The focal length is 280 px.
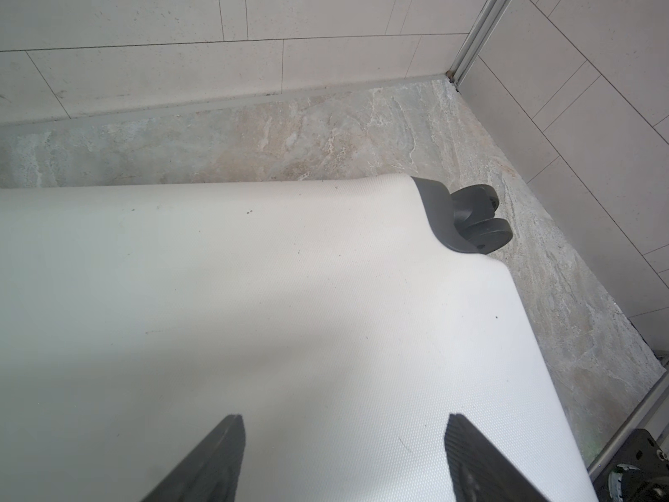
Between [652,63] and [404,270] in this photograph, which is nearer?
[404,270]

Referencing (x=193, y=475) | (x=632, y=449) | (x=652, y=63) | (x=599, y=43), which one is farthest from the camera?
(x=599, y=43)

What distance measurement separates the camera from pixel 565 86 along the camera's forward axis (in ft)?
1.709

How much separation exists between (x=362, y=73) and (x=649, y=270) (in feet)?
2.119

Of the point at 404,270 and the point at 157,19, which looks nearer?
the point at 404,270

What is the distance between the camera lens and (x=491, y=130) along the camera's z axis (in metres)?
0.653

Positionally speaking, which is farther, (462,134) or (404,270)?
(462,134)

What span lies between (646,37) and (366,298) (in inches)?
24.61

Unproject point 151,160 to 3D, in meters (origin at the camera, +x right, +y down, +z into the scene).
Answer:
(-0.250, -0.117, 0.405)

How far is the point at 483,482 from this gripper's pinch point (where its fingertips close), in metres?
0.042

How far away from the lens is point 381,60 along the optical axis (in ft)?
1.904

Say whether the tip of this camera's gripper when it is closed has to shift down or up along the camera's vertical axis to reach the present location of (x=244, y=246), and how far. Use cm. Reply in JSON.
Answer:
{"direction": "up", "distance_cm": 5.5}

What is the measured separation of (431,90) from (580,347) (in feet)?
1.815

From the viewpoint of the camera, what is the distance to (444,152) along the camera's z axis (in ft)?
1.792

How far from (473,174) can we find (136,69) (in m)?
0.580

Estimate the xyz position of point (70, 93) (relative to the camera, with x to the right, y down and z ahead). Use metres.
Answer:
(-0.366, -0.206, 0.418)

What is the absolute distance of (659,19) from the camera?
15.82 inches

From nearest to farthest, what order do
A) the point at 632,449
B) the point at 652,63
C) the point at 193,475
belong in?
the point at 193,475 → the point at 632,449 → the point at 652,63

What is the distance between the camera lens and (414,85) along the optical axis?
619 mm

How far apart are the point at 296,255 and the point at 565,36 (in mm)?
671

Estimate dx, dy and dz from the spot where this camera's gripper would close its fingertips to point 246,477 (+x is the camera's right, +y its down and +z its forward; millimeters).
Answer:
(-61, 82, 84)

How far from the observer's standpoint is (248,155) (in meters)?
0.443

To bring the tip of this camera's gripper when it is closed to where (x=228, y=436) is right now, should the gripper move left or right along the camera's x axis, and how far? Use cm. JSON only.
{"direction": "left", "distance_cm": 3.6}

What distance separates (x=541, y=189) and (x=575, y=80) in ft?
0.637

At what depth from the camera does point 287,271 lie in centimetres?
17.5

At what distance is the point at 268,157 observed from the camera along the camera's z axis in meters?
0.450

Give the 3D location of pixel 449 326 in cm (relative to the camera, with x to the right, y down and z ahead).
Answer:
(7.7, 4.7, 18.0)
